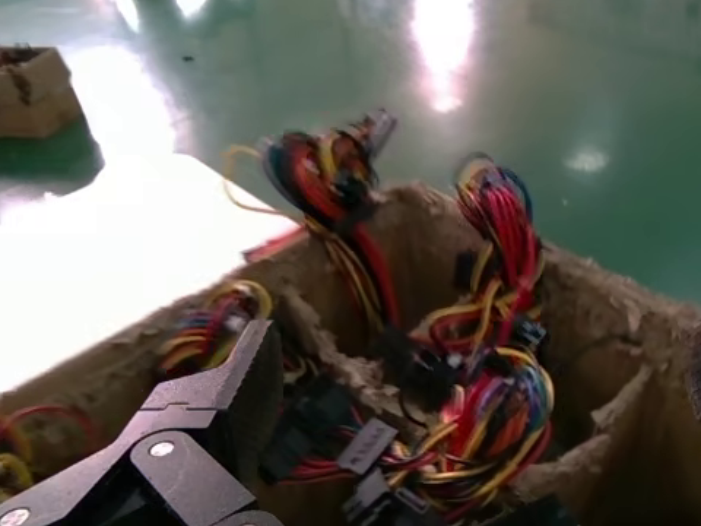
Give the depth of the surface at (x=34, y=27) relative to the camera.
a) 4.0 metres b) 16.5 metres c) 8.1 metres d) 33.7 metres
a
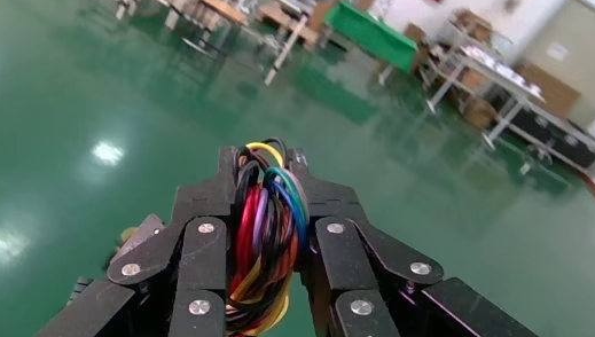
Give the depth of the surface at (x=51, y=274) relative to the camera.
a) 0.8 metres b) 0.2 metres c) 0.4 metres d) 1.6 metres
d
